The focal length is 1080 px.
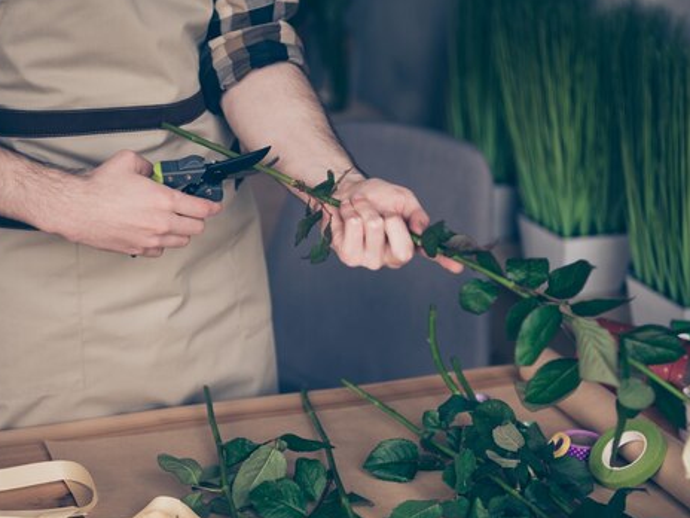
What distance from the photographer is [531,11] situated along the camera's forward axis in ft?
7.67

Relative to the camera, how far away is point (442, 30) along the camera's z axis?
3.26 m

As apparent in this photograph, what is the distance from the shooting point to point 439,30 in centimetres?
328

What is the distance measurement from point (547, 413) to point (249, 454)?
15.0 inches

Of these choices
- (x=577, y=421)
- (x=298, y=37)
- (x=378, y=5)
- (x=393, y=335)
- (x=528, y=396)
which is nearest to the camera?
(x=528, y=396)

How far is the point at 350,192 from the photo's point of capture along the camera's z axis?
1.21 m

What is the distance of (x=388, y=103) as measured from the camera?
3.76 m

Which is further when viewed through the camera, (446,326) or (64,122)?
(446,326)

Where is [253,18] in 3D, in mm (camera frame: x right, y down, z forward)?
(-124, -326, 1473)

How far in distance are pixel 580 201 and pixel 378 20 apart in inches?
69.5

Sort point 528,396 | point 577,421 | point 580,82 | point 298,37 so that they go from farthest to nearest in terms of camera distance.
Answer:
point 580,82 → point 298,37 → point 577,421 → point 528,396

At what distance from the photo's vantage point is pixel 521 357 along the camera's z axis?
91 cm

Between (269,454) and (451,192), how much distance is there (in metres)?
0.78

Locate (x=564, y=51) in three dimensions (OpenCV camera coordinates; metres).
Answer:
(0.45, -0.43, 2.22)

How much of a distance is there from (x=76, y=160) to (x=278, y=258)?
24.6 inches

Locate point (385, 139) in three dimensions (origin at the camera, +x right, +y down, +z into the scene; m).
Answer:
(0.07, -0.20, 1.84)

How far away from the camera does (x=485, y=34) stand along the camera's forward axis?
2.69m

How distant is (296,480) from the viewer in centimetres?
105

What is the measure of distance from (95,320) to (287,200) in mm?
555

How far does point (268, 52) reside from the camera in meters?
1.46

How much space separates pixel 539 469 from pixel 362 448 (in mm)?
227

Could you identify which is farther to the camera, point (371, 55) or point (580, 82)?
point (371, 55)

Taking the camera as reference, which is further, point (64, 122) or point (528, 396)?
point (64, 122)
